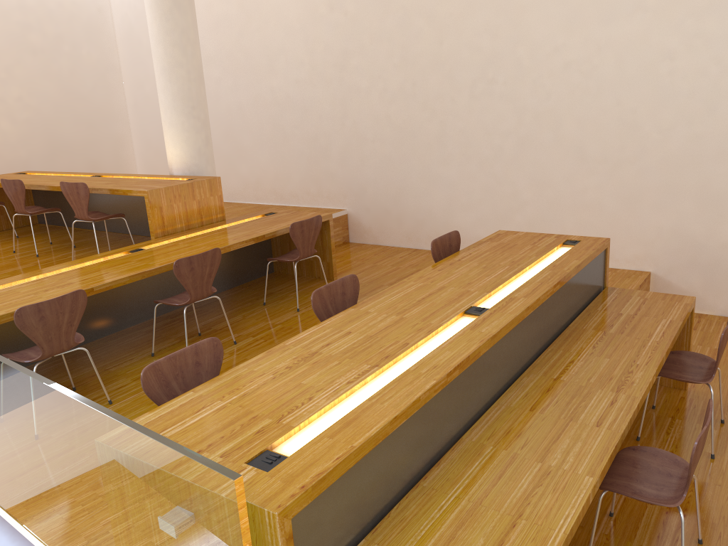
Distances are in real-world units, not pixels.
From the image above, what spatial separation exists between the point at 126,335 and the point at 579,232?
12.7ft

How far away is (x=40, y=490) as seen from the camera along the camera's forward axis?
231 cm

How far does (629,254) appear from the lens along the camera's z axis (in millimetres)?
5394

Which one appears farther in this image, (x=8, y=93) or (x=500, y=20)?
(x=8, y=93)

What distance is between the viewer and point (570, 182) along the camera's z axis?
552 cm

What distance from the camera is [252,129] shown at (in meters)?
7.49

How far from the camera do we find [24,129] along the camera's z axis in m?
7.61

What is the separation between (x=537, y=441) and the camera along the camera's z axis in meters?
2.39

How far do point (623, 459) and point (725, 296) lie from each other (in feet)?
10.1

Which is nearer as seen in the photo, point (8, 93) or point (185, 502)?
point (185, 502)

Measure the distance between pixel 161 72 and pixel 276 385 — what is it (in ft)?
13.8

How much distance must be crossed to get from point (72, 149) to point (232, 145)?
218cm

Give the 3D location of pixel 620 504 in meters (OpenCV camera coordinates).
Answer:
(1.19, 1.08, 2.93)

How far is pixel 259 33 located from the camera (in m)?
7.06

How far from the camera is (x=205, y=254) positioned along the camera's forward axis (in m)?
4.01

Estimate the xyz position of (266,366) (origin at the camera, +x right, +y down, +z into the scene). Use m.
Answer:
(-0.38, 0.36, 2.45)

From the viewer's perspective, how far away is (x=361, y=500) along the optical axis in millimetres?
1923

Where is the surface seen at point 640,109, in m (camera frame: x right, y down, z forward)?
(2.22, -1.31, 5.05)

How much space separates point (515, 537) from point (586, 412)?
0.85m

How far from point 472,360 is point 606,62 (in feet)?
12.1

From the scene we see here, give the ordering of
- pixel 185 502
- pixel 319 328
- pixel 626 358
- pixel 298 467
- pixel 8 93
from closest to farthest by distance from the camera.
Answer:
pixel 185 502, pixel 298 467, pixel 319 328, pixel 626 358, pixel 8 93

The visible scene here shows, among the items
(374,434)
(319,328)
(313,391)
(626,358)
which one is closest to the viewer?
(374,434)

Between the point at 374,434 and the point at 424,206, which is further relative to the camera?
the point at 424,206
